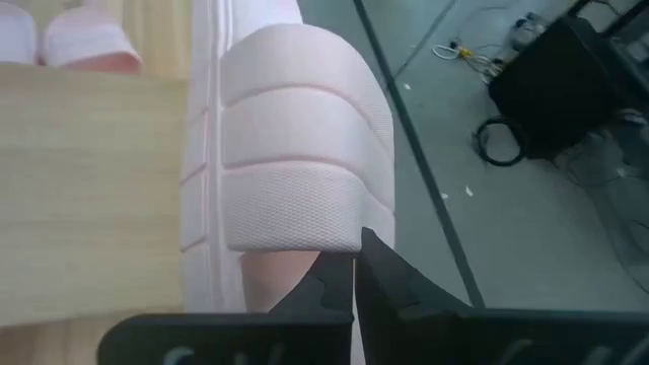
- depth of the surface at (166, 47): 0.49 meters
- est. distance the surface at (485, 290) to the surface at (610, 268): 0.95 meters
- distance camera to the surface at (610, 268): 1.87 meters
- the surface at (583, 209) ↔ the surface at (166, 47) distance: 2.43 meters
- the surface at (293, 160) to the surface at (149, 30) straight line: 0.52 meters
